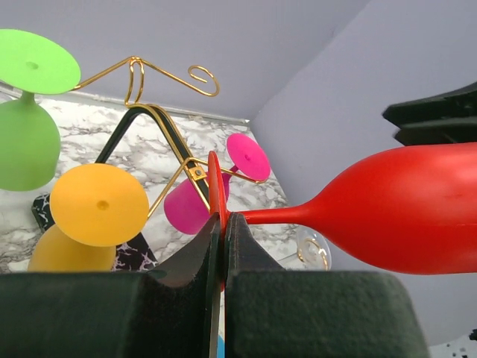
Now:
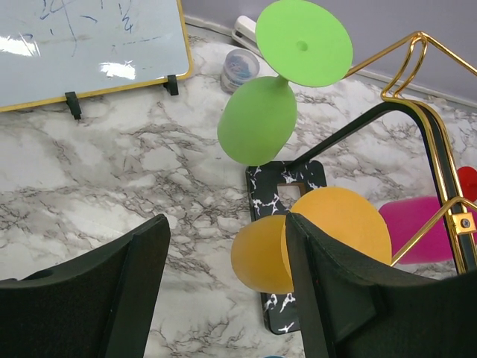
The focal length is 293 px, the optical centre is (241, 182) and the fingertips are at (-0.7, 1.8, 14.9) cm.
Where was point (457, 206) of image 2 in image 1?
[191, 164]
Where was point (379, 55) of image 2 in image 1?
[104, 73]
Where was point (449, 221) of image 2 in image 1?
[188, 174]
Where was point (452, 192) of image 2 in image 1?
[185, 155]
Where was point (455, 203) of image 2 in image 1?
[189, 161]
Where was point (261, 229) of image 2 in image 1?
[49, 237]
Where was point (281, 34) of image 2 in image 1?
[8, 55]
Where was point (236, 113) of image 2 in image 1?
out of view
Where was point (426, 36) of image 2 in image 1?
[139, 59]
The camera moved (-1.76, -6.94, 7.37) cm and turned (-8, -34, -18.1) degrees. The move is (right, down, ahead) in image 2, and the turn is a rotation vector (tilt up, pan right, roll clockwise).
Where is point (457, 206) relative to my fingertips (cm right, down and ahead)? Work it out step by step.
Same point in image 1: (191, 164)
Lens distortion: small
Corrected for the turn = (191, 164) rotated by (8, 34, 18.1) degrees = (388, 132)
Disparity in y = 132 - 206 = -74 px
Pixels from centre = 132 - 182 = -50 px
Depth = (focal length · move down - pixels from centre · move ahead) / disparity = (293 · (-6.94) - (-50) · 7.37) / (-74) = (-2033.42 - (-368.5)) / (-74) = -1664.92 / (-74) = 22.5 cm
Right of the camera ≈ 16.9 cm
Down from the camera ≈ 1.9 cm
From the fingertips = (right, down, depth) - fingertips = (16.9, 1.9, 22.5) - (-0.7, 1.8, 14.9) = (17.6, 0.1, 7.6) cm
Would the fingertips close on that exact spot? no
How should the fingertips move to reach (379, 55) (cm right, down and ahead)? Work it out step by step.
Same point in image 1: (104, 73)
Lens distortion: small
Corrected for the turn = (104, 73) rotated by (8, 34, 18.1) degrees = (329, 20)
Disparity in x = 329 - 379 = -50 px
Pixels from centre = 329 - 241 = 88 px
Depth = (focal length · move right - pixels from centre · move ahead) / disparity = (293 · (-1.76) - 88 · 7.37) / (-50) = (-515.68 - 648.56) / (-50) = -1164.24 / (-50) = 23.3 cm
Right of the camera ≈ 11.1 cm
Down from the camera ≈ -10.2 cm
From the fingertips = (right, down, depth) - fingertips = (11.1, -10.2, 23.3) - (-0.7, 1.8, 14.9) = (11.8, -12.0, 8.4) cm
Would the fingertips close on that exact spot? no
